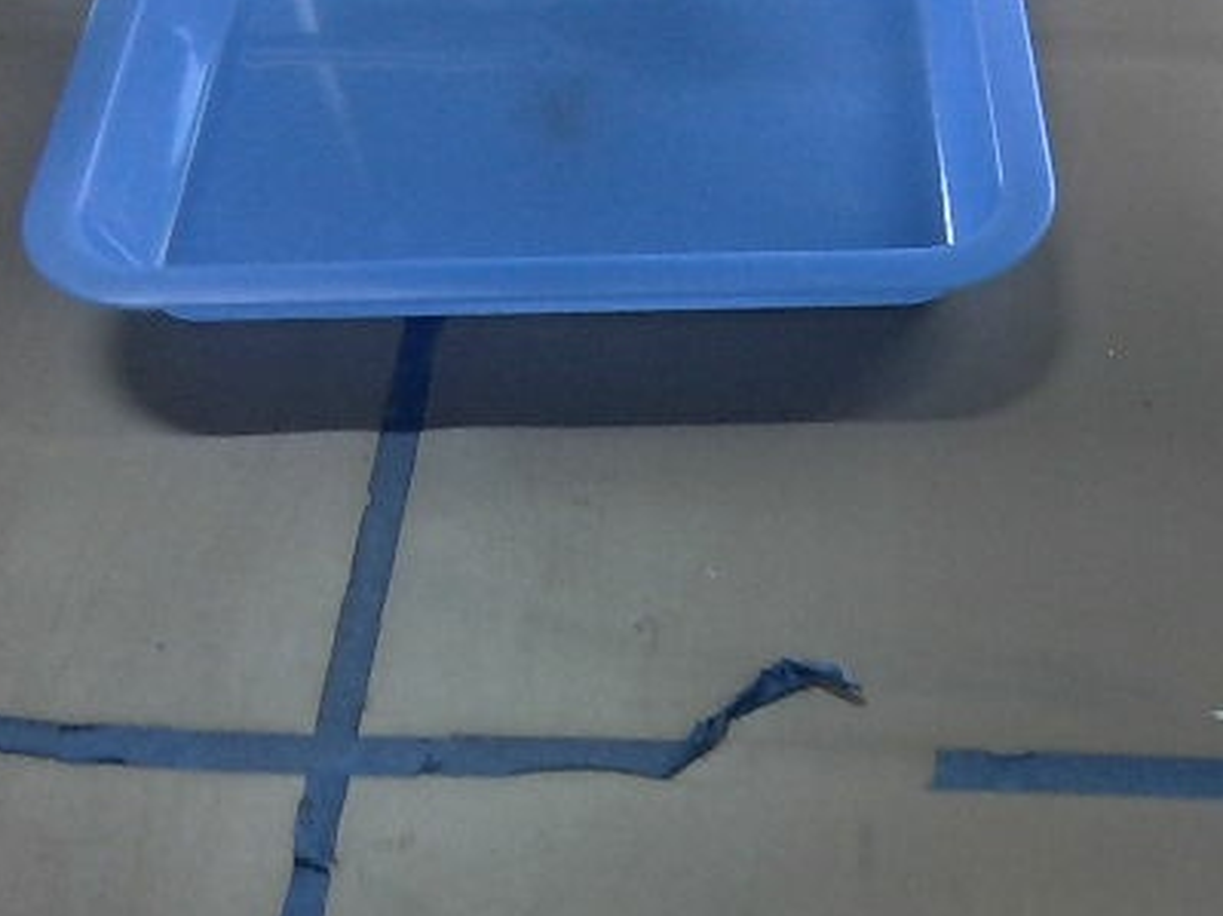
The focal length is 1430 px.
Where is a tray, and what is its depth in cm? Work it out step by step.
Location: (541, 280)
Endpoints: (53, 119), (1043, 119)
Size in pixels = 1043 − 53 = 990 px
Physical size ≈ 26.7 cm
Depth = focal length × physical size ÷ size in pixels = 1430 × 26.7 ÷ 990 = 38.6 cm
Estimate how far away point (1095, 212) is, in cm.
40.6
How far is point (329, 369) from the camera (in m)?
0.378
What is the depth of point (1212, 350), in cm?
38.0
